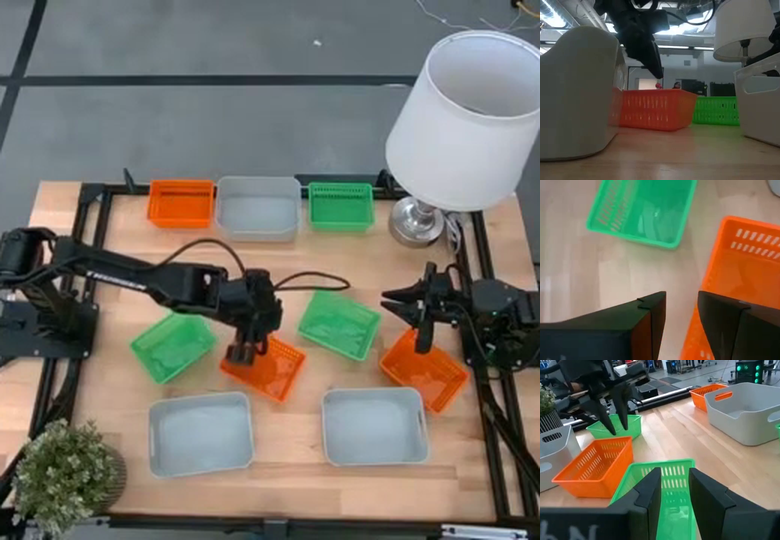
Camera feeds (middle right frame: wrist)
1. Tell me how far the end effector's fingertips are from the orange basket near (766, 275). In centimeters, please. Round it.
14
